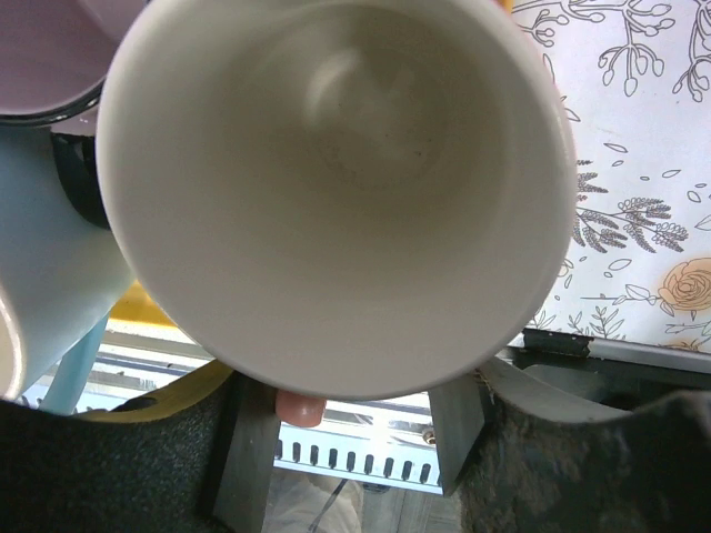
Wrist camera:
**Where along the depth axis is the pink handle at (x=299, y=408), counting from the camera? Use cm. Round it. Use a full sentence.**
The z-distance from the camera to the pink handle at (x=299, y=408) is 11 centimetres.

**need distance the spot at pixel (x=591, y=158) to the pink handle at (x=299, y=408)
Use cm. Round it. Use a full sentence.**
Taking depth into account, the spot at pixel (x=591, y=158) and the pink handle at (x=299, y=408) are 14 centimetres apart.

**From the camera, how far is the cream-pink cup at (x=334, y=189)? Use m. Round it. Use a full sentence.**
From the viewpoint of this photo, the cream-pink cup at (x=334, y=189) is 0.13 metres away.

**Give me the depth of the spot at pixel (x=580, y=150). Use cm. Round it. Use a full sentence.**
From the lens, the spot at pixel (x=580, y=150) is about 16 centimetres away.

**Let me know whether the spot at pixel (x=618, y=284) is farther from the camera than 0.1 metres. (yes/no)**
yes

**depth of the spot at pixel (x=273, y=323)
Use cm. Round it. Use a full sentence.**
Looking through the camera, the spot at pixel (x=273, y=323) is about 9 centimetres away.

